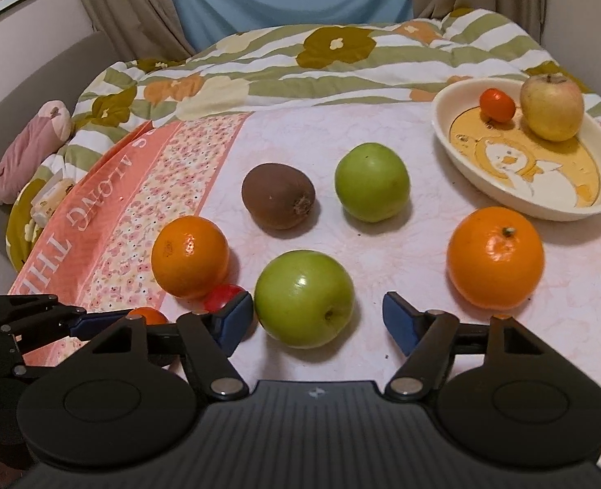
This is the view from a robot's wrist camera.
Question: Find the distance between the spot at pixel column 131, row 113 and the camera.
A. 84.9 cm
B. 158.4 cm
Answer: A

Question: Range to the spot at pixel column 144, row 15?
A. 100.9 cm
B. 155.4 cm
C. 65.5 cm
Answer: A

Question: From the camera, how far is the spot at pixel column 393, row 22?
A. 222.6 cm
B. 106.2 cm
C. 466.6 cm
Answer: B

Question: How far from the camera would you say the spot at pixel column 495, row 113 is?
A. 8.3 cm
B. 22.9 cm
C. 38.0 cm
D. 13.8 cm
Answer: B

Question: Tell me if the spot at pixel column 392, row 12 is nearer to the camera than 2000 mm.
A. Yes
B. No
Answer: A

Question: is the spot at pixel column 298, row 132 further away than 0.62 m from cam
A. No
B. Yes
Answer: A

